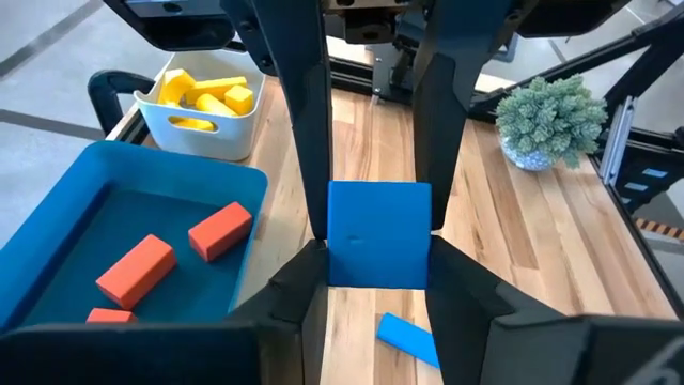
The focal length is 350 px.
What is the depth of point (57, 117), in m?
1.525
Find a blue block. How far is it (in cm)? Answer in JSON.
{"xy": [378, 210], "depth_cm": 9.7}
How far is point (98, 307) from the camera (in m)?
0.314
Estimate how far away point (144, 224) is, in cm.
37.6
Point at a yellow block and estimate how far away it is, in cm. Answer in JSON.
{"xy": [215, 87], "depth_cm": 49.3}
